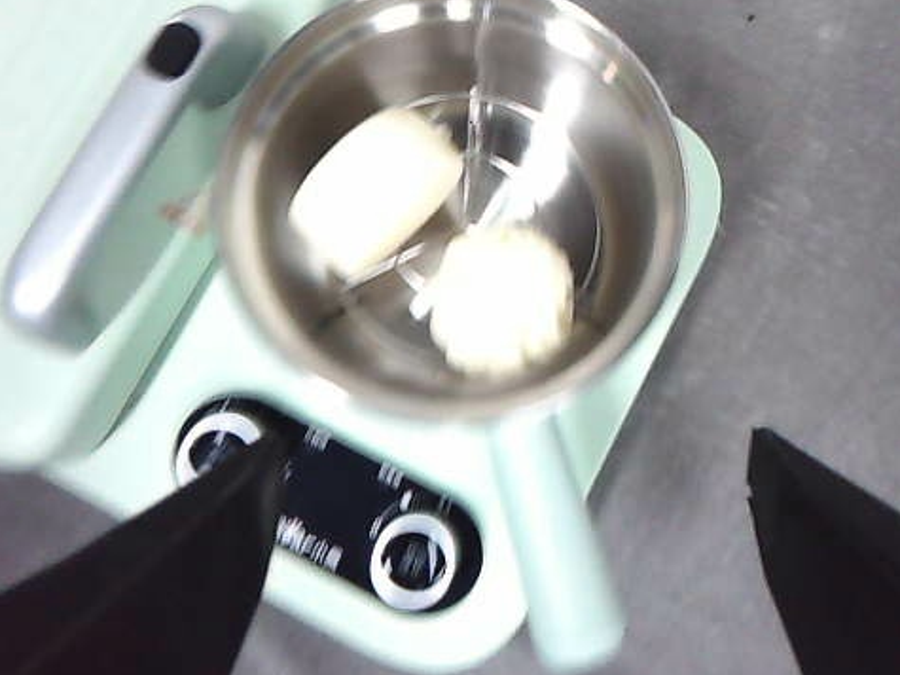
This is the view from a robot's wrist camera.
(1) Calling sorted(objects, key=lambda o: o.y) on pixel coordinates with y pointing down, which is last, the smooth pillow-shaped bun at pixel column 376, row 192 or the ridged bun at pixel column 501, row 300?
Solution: the ridged bun
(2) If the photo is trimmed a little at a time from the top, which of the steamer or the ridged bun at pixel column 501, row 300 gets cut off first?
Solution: the steamer
